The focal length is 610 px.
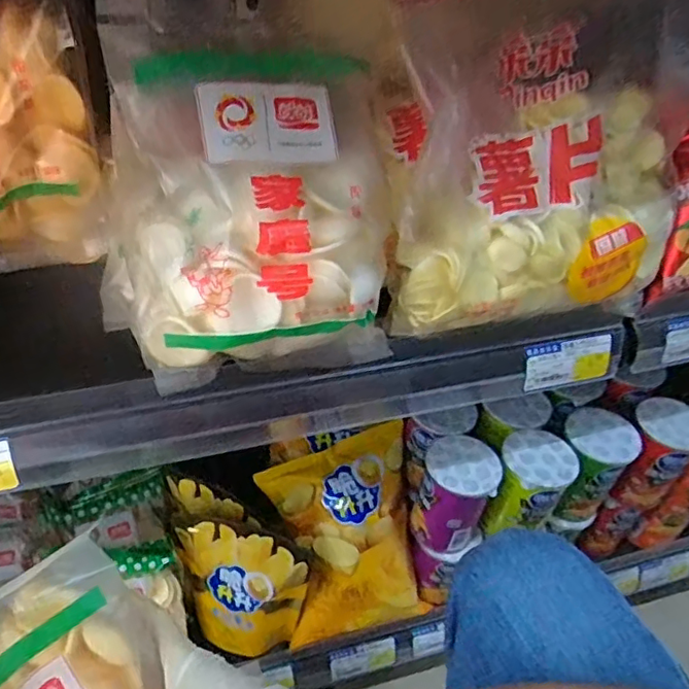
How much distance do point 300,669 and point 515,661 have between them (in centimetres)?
31.5

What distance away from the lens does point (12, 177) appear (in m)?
0.42

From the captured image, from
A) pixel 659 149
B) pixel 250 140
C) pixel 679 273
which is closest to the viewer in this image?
pixel 250 140

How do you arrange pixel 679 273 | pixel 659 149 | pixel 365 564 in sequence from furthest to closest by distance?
pixel 365 564 → pixel 679 273 → pixel 659 149

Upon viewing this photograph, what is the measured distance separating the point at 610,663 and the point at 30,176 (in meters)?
0.51

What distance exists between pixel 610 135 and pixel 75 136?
1.214 ft

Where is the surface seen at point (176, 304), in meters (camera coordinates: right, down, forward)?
(-0.104, -0.025, 0.369)

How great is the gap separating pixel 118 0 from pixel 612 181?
0.34m

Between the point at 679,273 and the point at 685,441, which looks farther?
the point at 685,441

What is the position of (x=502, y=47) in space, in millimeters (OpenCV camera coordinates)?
(98, -187, 406)

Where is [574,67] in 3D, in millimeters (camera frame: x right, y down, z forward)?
(146, -179, 419)

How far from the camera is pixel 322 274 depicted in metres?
0.38

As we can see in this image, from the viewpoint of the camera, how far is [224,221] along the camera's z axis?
0.35 meters

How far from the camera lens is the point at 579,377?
0.51m

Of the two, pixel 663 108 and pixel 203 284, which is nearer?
pixel 203 284

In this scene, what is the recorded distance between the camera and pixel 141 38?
35.7 centimetres

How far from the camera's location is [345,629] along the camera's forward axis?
2.045 feet

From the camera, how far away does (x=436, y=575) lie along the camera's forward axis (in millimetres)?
654

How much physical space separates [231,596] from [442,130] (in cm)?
47.6

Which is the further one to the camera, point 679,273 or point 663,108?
point 679,273

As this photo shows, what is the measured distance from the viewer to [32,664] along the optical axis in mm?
314

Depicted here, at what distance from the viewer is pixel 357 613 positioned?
0.62m

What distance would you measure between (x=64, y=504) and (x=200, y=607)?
0.18 meters
